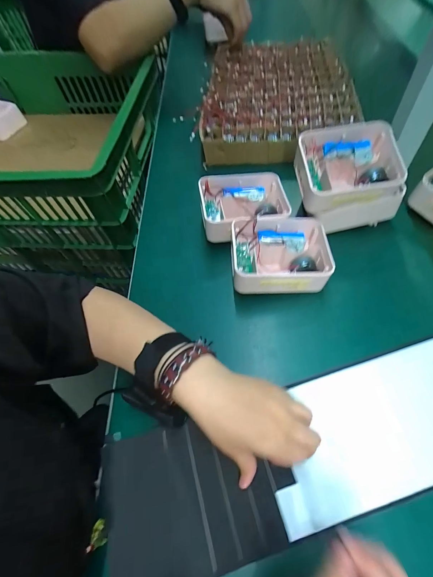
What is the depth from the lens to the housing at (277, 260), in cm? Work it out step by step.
Opposite edges: (231, 256), (333, 256)
Actual size parallel to the image plane ~ 13.9 cm
Size in pixels = 333 - 231 = 102 px
Focal length ~ 260 px
Distance = focal length * actual size / size in pixels = 260 * 13.9 / 102 = 35.4 cm
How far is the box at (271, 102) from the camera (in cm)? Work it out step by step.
Opposite edges: (200, 106), (361, 108)
Actual size parallel to the image plane ~ 33.7 cm
Size in pixels = sqrt((361 - 200)**2 + (108 - 106)**2) = 161 px
Distance = focal length * actual size / size in pixels = 260 * 33.7 / 161 = 54.4 cm
